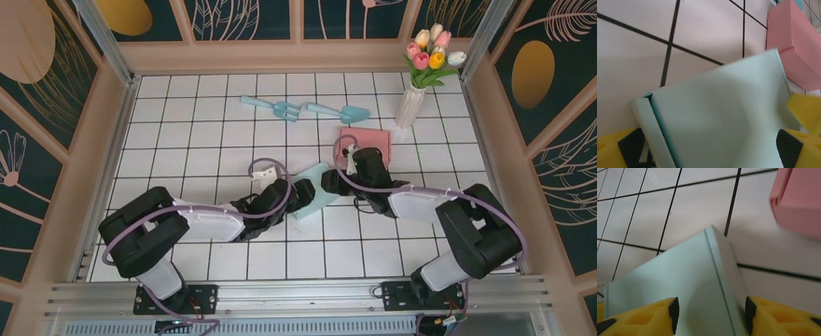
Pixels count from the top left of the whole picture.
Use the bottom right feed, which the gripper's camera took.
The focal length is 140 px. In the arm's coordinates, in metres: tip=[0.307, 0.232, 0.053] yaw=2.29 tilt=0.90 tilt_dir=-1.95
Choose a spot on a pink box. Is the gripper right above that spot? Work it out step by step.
Pink box: pixel (800, 199)
Going straight down, the gripper lands at: (711, 304)
Error right in the picture ≈ 0.061 m
Error up in the picture ≈ 0.057 m
Picture right, in the arm's axes = (cos(yaw), sin(yaw)) = (cos(2.29), sin(2.29)) = (-0.659, 0.752)
Picture up, in the arm's axes = (-sin(yaw), cos(yaw)) = (-0.752, -0.659)
Move = error right * picture right + error up * picture up = 0.061 * (-0.659, 0.752) + 0.057 * (-0.752, -0.659) = (-0.083, 0.008) m
Goal = tip + move = (0.307, 0.232) + (-0.083, 0.008) = (0.224, 0.240) m
Length of the move = sqrt((-0.083)^2 + 0.008^2) = 0.083 m
Lined up (within 0.02 m)? 0.083 >= 0.02, so no
